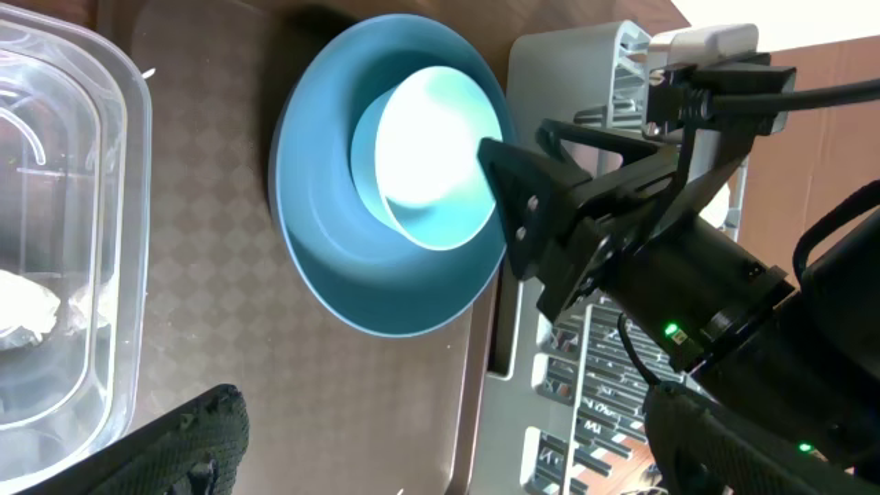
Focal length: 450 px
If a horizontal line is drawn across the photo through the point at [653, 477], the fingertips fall above it.
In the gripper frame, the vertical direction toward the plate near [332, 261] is down.
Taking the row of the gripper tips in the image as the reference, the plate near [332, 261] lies above it.
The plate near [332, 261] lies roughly 0.221m from the fingertips.
